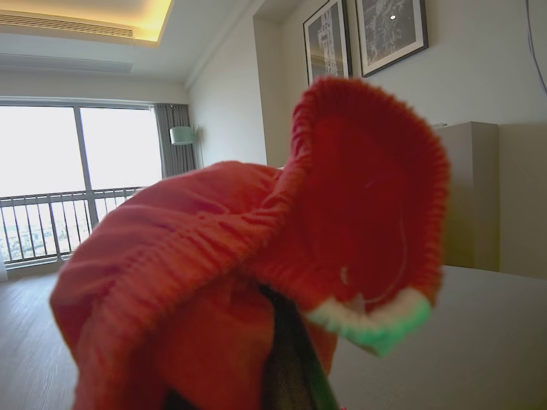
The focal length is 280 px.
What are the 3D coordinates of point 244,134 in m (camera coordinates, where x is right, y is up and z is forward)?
(-0.258, 0.636, 2.508)

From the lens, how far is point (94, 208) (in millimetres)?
3103

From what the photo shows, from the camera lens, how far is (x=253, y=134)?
7.853 feet

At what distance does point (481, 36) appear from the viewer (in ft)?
4.105

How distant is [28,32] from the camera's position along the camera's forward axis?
2.175 meters

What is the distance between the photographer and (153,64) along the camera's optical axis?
2965mm

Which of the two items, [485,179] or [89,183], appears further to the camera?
[89,183]

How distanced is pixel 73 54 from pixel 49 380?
2.925 m

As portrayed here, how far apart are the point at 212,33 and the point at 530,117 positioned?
251.7cm

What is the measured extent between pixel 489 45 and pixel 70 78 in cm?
357.5

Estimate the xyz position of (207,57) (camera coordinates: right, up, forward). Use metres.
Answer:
(-0.702, 1.564, 2.914)

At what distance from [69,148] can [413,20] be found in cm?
339.1

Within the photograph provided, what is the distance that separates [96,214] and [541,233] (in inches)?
144.37

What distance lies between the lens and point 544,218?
1.126 m

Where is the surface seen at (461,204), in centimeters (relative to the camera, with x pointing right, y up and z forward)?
(70.7, 0.3, 111.4)

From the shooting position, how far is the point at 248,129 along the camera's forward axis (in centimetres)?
244.9

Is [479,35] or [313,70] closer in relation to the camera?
[479,35]

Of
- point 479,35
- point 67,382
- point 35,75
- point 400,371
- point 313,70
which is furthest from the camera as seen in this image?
point 35,75

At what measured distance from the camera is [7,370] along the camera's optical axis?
1089mm

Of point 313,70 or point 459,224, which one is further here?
point 313,70

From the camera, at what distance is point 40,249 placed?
2.808 m

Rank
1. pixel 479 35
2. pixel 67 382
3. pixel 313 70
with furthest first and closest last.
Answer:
pixel 313 70
pixel 479 35
pixel 67 382

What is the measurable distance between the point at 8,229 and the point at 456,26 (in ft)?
13.109
